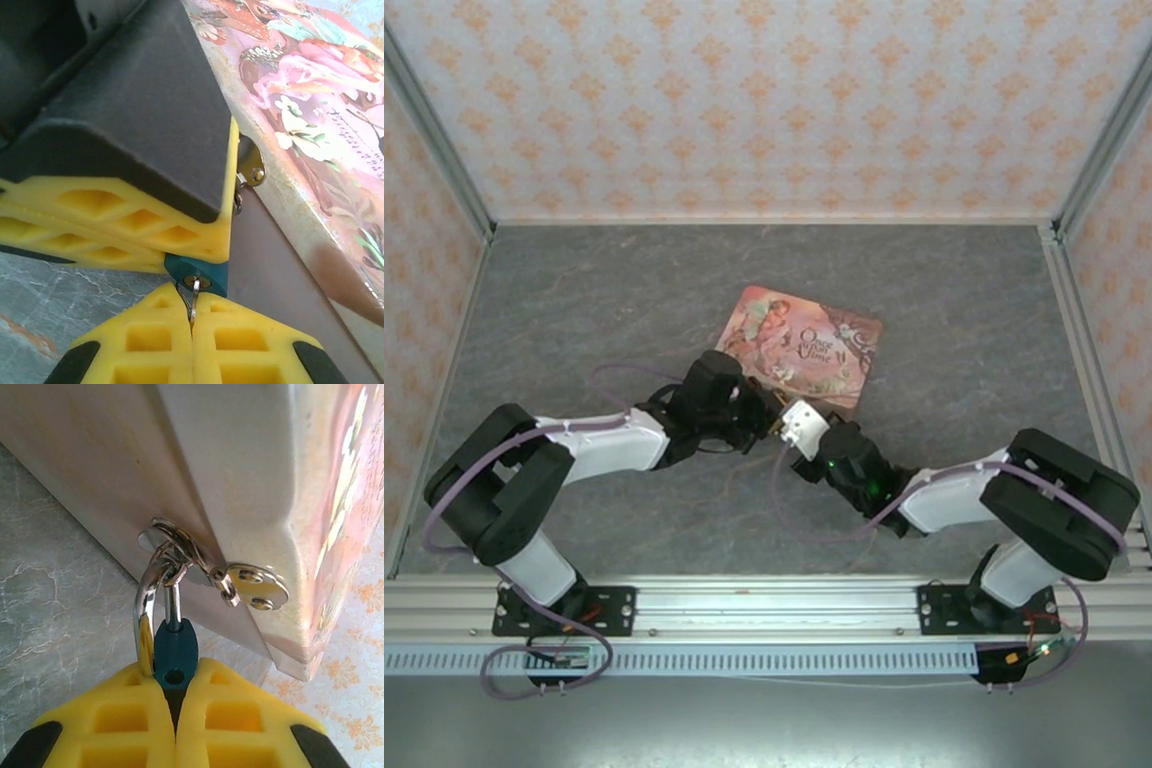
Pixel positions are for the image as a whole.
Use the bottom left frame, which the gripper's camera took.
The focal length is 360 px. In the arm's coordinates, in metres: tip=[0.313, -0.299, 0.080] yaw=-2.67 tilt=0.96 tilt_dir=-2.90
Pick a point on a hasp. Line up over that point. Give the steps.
Hasp: at (251, 585)
Where the gripper would land: (21, 586)
Error right in the image ≈ 0.011 m
Error up in the image ≈ 0.033 m
Image right, in the arm's axes = (cos(yaw), sin(yaw)) = (cos(-2.67), sin(-2.67)) = (-0.891, -0.454)
Image up, in the arm's axes = (-sin(yaw), cos(yaw)) = (0.454, -0.891)
Move = error right × image right + error up × image up = 0.011 × (-0.891, -0.454) + 0.033 × (0.454, -0.891) = (0.005, -0.034) m
Goal = tip + move = (0.313, -0.299) + (0.005, -0.034) = (0.318, -0.333) m
Distance to move = √(0.005² + (-0.034)²) = 0.034 m
Lined up before moving (within 0.02 m)? 0.034 ≥ 0.02, so no
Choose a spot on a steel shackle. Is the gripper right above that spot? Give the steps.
Steel shackle: at (146, 601)
Where the gripper would land: (21, 586)
Error right in the image ≈ 0.000 m
Error up in the image ≈ 0.026 m (as if seen from straight overhead; perspective puts the point's pixel below the landing spot)
Image right, in the arm's axes = (cos(yaw), sin(yaw)) = (cos(-2.67), sin(-2.67)) = (-0.891, -0.454)
Image up, in the arm's axes = (-sin(yaw), cos(yaw)) = (0.454, -0.891)
Move = error right × image right + error up × image up = 0.000 × (-0.891, -0.454) + 0.026 × (0.454, -0.891) = (0.012, -0.023) m
Goal = tip + move = (0.313, -0.299) + (0.012, -0.023) = (0.325, -0.322) m
Distance to move = √(0.012² + (-0.023)²) = 0.026 m
Lined up (within 0.02 m)? 0.026 ≥ 0.02, so no
